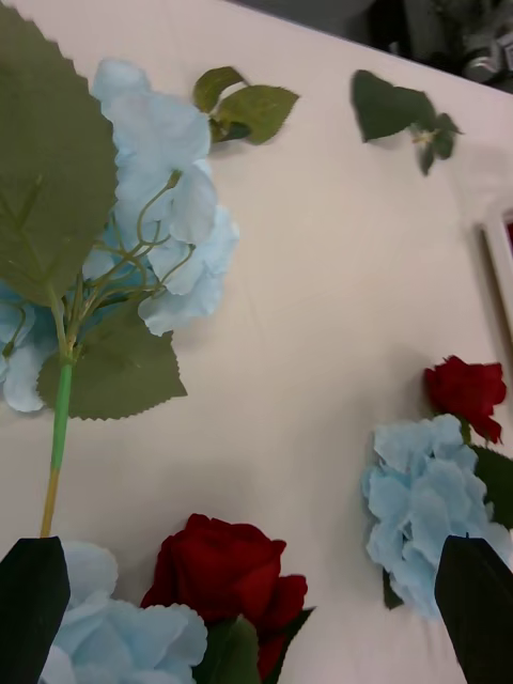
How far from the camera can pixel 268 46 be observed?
0.379 m

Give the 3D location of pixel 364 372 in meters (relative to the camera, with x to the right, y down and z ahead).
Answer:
(0.107, 0.029, 0.407)

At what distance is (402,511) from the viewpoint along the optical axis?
0.358 meters

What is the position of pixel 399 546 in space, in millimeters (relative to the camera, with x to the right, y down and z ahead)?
(124, 176, 357)

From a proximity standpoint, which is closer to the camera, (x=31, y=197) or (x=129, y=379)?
(x=31, y=197)

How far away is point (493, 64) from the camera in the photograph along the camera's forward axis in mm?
1869

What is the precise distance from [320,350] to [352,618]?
23.3 centimetres

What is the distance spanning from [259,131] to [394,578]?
404mm

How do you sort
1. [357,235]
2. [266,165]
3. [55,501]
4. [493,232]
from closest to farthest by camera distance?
[55,501]
[266,165]
[357,235]
[493,232]

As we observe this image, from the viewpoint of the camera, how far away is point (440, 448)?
0.361 metres

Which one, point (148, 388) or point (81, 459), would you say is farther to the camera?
point (148, 388)

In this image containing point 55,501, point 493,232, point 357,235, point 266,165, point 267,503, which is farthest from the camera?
point 493,232

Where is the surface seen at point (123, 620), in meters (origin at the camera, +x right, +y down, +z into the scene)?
(-0.055, 0.118, 0.176)

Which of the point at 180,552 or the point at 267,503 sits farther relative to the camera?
the point at 267,503

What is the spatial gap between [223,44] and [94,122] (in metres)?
0.261

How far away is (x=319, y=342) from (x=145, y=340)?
0.165 m

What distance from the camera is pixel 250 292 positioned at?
331 millimetres

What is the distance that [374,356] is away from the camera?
420 millimetres

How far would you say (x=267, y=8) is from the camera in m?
1.510

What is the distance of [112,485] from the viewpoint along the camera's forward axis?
24.8cm

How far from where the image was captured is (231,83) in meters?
0.314

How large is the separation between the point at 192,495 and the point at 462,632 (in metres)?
0.212

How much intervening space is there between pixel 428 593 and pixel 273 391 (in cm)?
21.6
